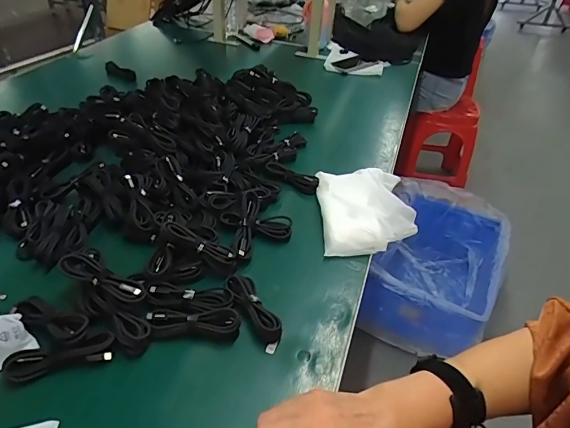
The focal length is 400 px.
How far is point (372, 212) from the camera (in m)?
0.626
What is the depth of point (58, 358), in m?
0.435
